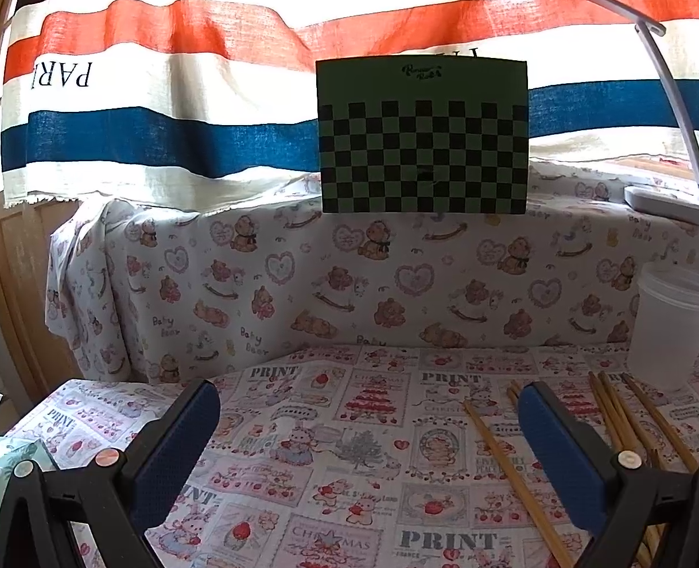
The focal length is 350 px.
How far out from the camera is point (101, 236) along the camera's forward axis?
34.8 centimetres

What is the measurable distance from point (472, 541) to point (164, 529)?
0.581 ft

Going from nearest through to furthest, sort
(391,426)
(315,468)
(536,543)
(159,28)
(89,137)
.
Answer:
(536,543) → (315,468) → (391,426) → (159,28) → (89,137)

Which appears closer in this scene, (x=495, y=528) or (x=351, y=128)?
(x=495, y=528)

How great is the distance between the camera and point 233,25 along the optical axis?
0.266 metres

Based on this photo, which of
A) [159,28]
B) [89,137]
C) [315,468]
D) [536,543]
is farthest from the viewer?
[89,137]

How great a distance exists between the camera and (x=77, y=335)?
410 millimetres

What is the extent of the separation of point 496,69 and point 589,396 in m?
0.283

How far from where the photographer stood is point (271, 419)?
0.854ft

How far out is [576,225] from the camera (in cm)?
27.6

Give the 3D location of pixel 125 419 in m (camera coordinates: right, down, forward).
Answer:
(-0.204, 0.123, 0.256)

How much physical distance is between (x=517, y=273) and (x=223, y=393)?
0.310 m

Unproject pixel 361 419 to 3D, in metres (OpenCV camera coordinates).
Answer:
(0.009, 0.103, 0.255)

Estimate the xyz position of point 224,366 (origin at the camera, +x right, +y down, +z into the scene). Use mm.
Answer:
(-147, 97, 390)

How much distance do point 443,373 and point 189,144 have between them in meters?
0.342

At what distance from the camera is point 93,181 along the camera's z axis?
335mm

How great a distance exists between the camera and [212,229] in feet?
1.109

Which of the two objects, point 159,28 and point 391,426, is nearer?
point 391,426

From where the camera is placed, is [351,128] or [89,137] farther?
[89,137]

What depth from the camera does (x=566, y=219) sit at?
0.276m

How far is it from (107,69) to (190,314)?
12.25 inches

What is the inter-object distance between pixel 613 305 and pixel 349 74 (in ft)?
1.113

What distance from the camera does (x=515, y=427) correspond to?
0.746 ft
